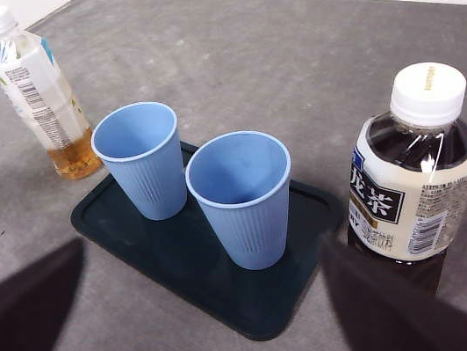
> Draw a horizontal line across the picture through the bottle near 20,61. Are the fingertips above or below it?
Below
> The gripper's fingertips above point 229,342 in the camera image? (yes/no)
Yes
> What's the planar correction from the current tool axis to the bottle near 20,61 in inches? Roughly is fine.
Left: 7 in, then up: 1 in
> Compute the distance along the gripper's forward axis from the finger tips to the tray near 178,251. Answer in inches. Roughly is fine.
9 in
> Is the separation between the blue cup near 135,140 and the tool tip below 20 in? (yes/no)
Yes
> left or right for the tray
Left
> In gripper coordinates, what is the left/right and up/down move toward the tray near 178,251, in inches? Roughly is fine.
Left: 1 in, then down: 6 in
